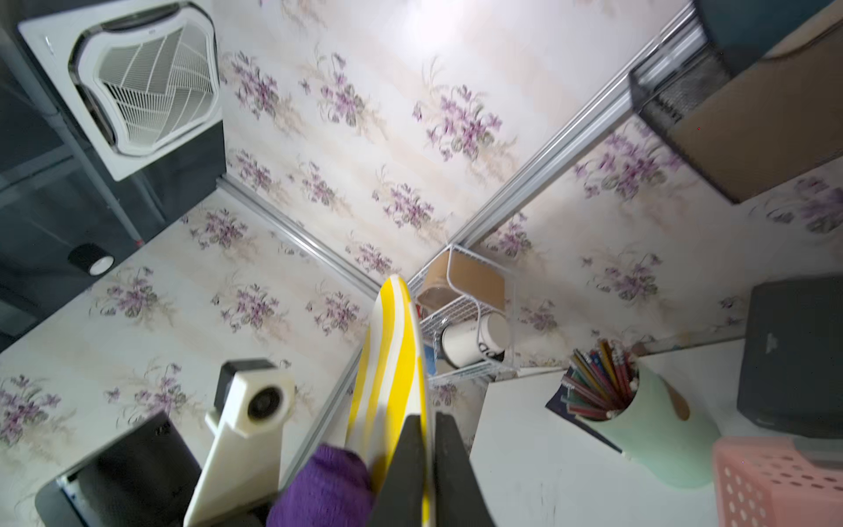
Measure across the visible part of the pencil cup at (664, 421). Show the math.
True size ≈ 9.8 cm
Edge pixels: (635, 460), (683, 398)
Size in pixels = √((683 - 635)² + (460 - 398)²) = 78 px
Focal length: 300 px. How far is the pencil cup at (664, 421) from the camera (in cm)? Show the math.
Distance from the camera = focal length · true size / size in pixels = 300 · 9.8 / 78 = 37.7 cm
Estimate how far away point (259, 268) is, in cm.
75.7
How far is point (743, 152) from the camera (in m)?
0.265
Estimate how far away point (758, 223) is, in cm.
38.0
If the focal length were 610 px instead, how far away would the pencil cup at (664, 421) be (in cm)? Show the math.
Distance from the camera = focal length · true size / size in pixels = 610 · 9.8 / 78 = 76.6 cm
